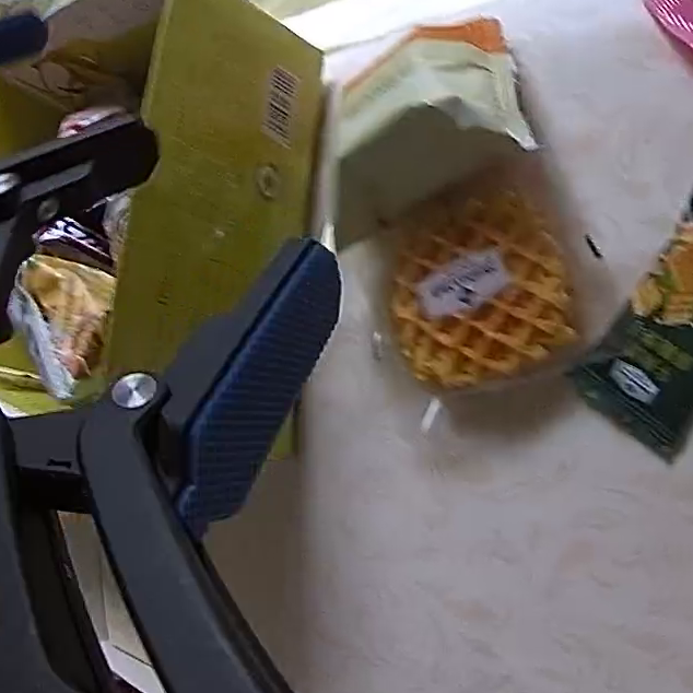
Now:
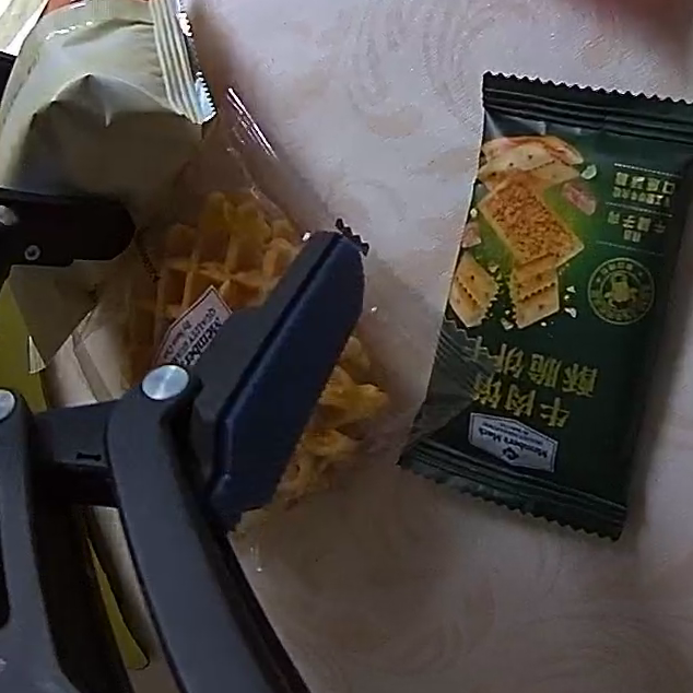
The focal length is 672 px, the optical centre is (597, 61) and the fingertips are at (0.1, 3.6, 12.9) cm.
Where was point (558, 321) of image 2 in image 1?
[685, 328]
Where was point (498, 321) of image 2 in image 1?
[653, 317]
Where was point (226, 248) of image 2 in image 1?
[510, 226]
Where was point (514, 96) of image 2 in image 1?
out of view
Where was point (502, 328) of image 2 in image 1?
[654, 321]
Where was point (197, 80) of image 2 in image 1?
[523, 119]
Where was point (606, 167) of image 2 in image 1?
out of view
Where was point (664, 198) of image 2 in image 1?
out of view
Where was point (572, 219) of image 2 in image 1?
out of view
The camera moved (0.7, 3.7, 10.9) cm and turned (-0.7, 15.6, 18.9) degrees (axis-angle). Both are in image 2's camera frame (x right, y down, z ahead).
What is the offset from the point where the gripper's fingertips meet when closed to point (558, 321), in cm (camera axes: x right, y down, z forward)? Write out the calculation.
Same point in image 1: (685, 328)
Lens distortion: too large to triangulate
Depth by eye ≈ 12.3 cm
Right of the camera ≈ -0.8 cm
Down from the camera ≈ 5.0 cm
Offset = (right, down, depth) − fingertips = (-0.8, 5.0, 12.3) − (0.1, 3.6, 12.9) = (-0.9, 1.4, -0.6) cm
Between the fingers? maybe
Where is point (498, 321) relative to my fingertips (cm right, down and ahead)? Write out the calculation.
Same point in image 1: (653, 317)
Lens distortion: too large to triangulate
Depth by eye ≈ 12.6 cm
Right of the camera ≈ -2.0 cm
Down from the camera ≈ 5.2 cm
Offset = (right, down, depth) − fingertips = (-2.0, 5.2, 12.6) − (0.1, 3.6, 12.9) = (-2.1, 1.6, -0.3) cm
Between the fingers? maybe
